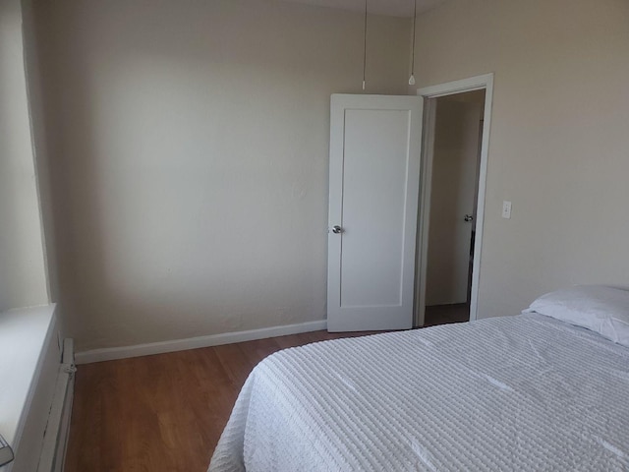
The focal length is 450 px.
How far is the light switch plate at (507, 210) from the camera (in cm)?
291.2
